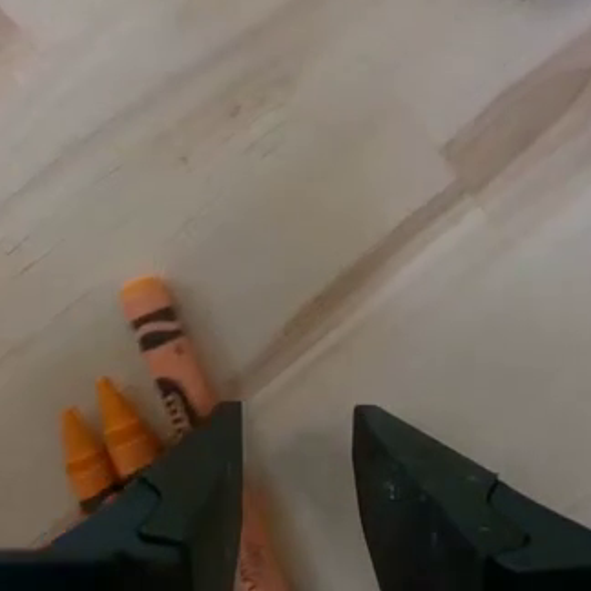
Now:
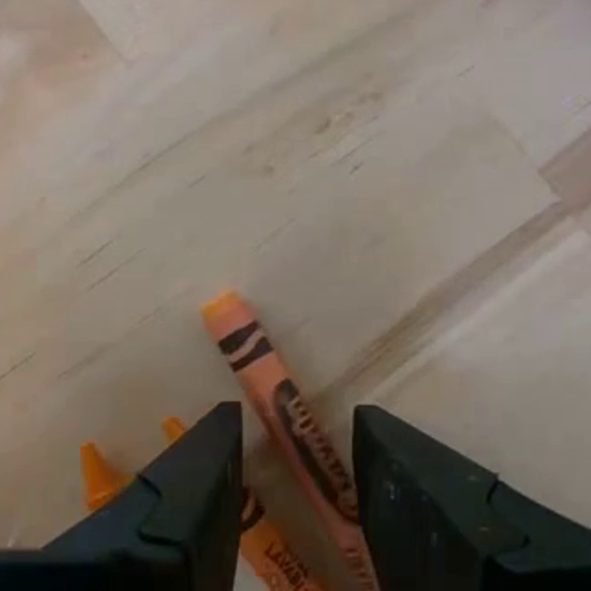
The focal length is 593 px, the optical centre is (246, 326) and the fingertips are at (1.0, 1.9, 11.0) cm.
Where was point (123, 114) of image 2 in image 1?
[37, 104]
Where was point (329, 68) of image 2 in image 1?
[237, 55]
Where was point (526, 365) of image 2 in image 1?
[431, 338]
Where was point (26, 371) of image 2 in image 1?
out of view
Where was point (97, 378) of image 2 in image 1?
[25, 366]
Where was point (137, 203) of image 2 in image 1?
[56, 193]
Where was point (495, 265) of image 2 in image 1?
[399, 244]
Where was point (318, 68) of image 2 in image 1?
[226, 55]
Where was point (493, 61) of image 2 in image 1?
[393, 45]
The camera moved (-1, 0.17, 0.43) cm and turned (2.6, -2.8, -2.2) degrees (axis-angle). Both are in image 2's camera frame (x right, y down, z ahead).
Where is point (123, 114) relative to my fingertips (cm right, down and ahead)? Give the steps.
Same point in image 1: (37, 104)
Lens distortion: small
Without the rotation = (37, 104) rotated by (-2.6, 2.8, 2.2) degrees = (80, 130)
Parallax in x = 80 - 123 = -43 px
Pixels from centre = 80 - 246 = -166 px
Depth = (focal length * move right - pixels from centre * move ahead) / parallax = (593 * (-1) - (-166) * 0.43) / (-43) = (-593 - (-71.38)) / (-43) = -521.62 / (-43) = 12.1 cm
Right of the camera = (x - centre x) * depth / focal length = (123 - 246) * 12.1 / 593 = -2.5 cm
Down from the camera = (y - centre y) * depth / focal length = (114 - 326) * 12.1 / 593 = -4.3 cm
Offset = (right, down, depth) - fingertips = (-2.5, -4.3, 12.1) - (1.0, 1.9, 11.0) = (-3.5, -6.2, 1.1) cm
Is that point where the fingertips would close? no
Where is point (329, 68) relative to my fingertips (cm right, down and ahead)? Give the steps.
Same point in image 1: (237, 55)
Lens distortion: small
Without the rotation = (237, 55) rotated by (-2.6, 2.8, 2.2) degrees = (276, 87)
Parallax in x = 276 - 329 = -53 px
Pixels from centre = 276 - 246 = 30 px
Depth = (focal length * move right - pixels from centre * move ahead) / parallax = (593 * (-1) - 30 * 0.43) / (-53) = (-593 - 12.9) / (-53) = -605.9 / (-53) = 11.4 cm
Right of the camera = (x - centre x) * depth / focal length = (329 - 246) * 11.4 / 593 = 1.6 cm
Down from the camera = (y - centre y) * depth / focal length = (68 - 326) * 11.4 / 593 = -5.0 cm
Offset = (right, down, depth) - fingertips = (1.6, -5.0, 11.4) - (1.0, 1.9, 11.0) = (0.6, -6.9, 0.4) cm
Is that point where the fingertips would close? no
